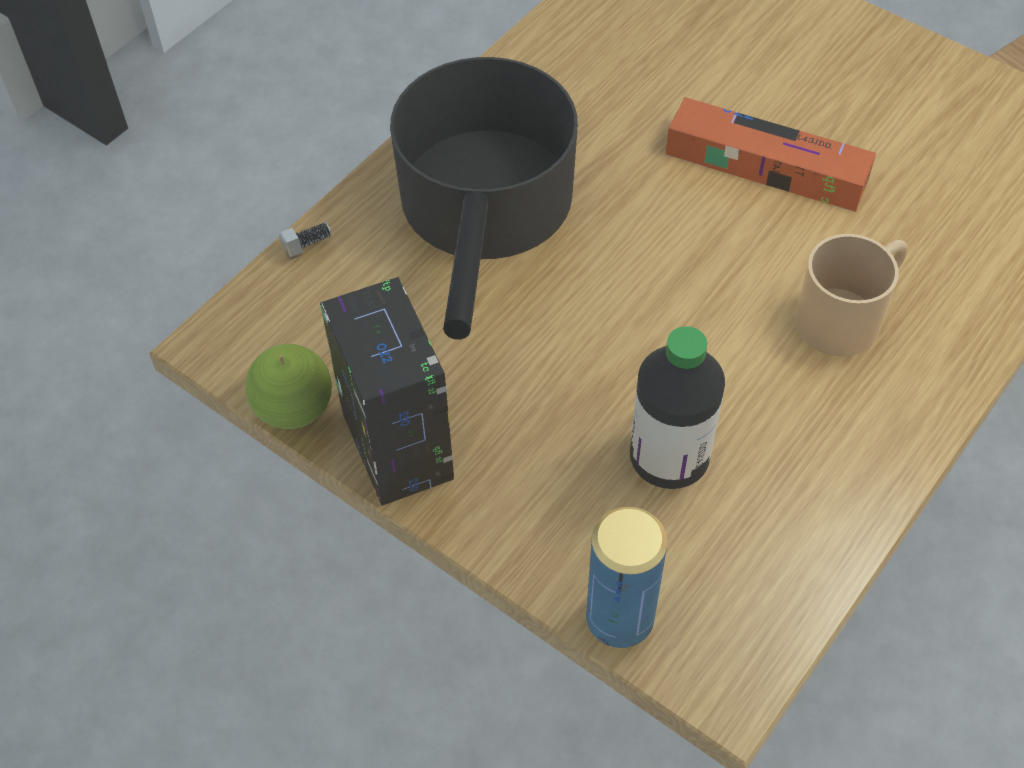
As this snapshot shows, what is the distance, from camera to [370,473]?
3.741 feet

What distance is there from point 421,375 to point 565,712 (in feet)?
3.509

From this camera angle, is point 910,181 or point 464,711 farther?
point 464,711

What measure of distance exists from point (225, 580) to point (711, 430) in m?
1.192

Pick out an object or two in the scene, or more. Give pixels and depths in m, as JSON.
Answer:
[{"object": "mug", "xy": [850, 279], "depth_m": 1.249}, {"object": "box", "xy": [390, 389], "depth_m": 1.023}]

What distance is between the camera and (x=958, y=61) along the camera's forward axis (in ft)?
4.707

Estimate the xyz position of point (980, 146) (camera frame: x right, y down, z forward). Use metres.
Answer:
(0.459, -0.233, 1.366)

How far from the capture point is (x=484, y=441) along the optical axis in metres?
1.180

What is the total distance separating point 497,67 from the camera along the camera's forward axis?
1.314 meters

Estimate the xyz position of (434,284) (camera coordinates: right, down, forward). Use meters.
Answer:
(-0.071, -0.091, 1.276)

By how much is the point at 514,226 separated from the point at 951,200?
42.3 cm

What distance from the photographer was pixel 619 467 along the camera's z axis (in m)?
1.164

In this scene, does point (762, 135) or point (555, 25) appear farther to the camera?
point (555, 25)

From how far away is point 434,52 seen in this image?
9.029 feet

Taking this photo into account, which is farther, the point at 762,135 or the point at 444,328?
the point at 762,135

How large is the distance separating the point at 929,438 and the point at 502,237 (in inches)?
16.28

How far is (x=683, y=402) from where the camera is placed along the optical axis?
1056 mm

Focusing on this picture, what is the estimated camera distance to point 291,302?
1.267 m
